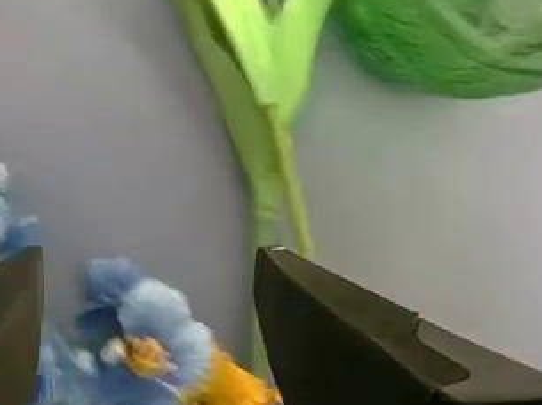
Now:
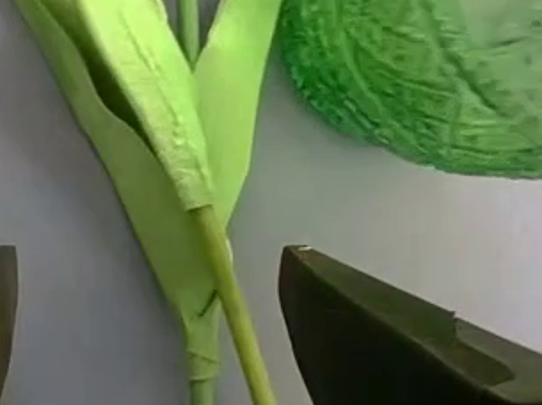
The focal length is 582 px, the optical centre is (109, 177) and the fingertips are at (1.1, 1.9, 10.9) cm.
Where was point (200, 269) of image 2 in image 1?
[265, 147]
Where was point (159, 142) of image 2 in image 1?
[245, 64]
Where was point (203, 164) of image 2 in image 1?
[271, 78]
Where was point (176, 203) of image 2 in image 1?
[253, 101]
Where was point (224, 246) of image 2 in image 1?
[283, 135]
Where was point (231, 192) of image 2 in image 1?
[292, 98]
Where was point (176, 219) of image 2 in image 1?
[252, 113]
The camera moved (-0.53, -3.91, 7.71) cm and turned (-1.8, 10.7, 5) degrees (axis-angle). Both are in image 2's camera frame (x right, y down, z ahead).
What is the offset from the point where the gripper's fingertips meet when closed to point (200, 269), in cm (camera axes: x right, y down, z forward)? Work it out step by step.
In image 1: (265, 147)
Lens distortion: small
Without the rotation = (265, 147) rotated by (1.8, -10.7, -5) degrees = (149, 121)
Shift in y = 121 - 269 = -148 px
Pixels from centre = 121 - 177 = -56 px
Depth = (focal length · move down - pixels from centre · move ahead) / shift = (582 · (-3.91) - (-56) · 7.71) / (-148) = (-2275.62 - (-431.76)) / (-148) = -1843.86 / (-148) = 12.5 cm
Right of the camera = (x - centre x) · depth / focal length = (200 - 109) · 12.5 / 582 = 2.0 cm
Down from the camera = (y - centre y) · depth / focal length = (269 - 177) · 12.5 / 582 = 2.0 cm
Offset = (right, down, depth) - fingertips = (2.0, 2.0, 12.5) - (1.1, 1.9, 10.9) = (0.9, 0.1, 1.6) cm
Between the fingers? maybe
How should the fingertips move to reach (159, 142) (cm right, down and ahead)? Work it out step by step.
In image 1: (245, 64)
Lens distortion: small
Without the rotation = (245, 64) rotated by (1.8, -10.7, -5) degrees = (124, 41)
Shift in y = 41 - 142 = -101 px
Pixels from centre = 41 - 177 = -136 px
Depth = (focal length · move down - pixels from centre · move ahead) / shift = (582 · (-3.91) - (-136) · 7.71) / (-101) = (-2275.62 - (-1048.56)) / (-101) = -1227.06 / (-101) = 12.1 cm
Right of the camera = (x - centre x) · depth / focal length = (159 - 109) · 12.1 / 582 = 1.0 cm
Down from the camera = (y - centre y) · depth / focal length = (142 - 177) · 12.1 / 582 = -0.7 cm
Offset = (right, down, depth) - fingertips = (1.0, -0.7, 12.1) - (1.1, 1.9, 10.9) = (-0.1, -2.6, 1.2) cm
Between the fingers? no
